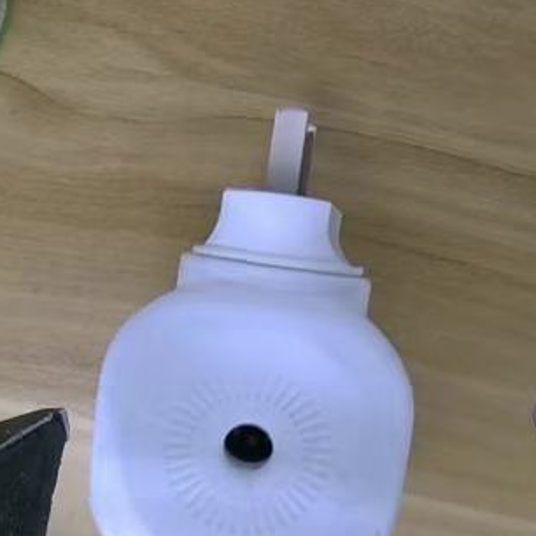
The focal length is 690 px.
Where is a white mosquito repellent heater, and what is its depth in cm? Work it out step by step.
Location: (251, 447)
Endpoints: (119, 332), (407, 375)
Span in pixels = √((407 - 119)² + (375 - 332)²) = 291 px
Physical span ≈ 4.5 cm
Depth = focal length · physical span / span in pixels = 690 · 4.5 / 291 = 10.7 cm
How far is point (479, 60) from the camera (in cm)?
15.0
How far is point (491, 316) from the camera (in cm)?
15.8
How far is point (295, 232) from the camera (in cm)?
11.2
